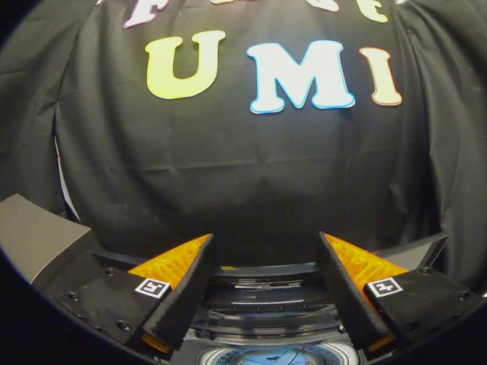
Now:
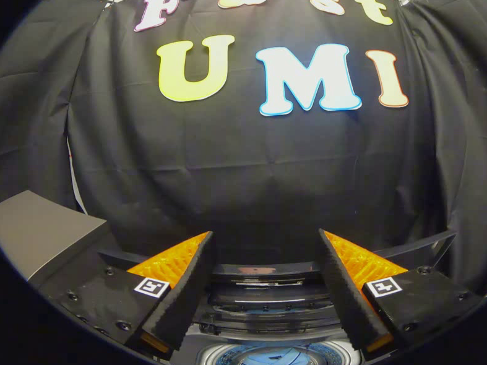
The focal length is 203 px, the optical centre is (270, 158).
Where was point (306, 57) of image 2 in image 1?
[299, 54]
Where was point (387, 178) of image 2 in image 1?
[379, 177]
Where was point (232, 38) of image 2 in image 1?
[223, 33]
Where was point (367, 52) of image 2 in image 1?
[361, 50]
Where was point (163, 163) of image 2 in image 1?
[151, 162]
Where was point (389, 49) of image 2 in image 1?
[383, 47]
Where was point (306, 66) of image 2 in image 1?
[298, 63]
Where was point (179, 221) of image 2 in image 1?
[168, 221]
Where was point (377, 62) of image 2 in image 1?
[371, 59]
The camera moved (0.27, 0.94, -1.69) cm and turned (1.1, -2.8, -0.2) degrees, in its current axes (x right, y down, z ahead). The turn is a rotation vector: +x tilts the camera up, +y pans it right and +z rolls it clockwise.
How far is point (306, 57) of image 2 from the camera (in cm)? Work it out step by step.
Match in image 1: (299, 54)
Lens distortion: too large to triangulate
Depth ~ 64.7 cm
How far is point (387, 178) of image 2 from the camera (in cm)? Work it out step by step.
Match in image 1: (379, 177)
Lens distortion: too large to triangulate
Depth ~ 70.1 cm
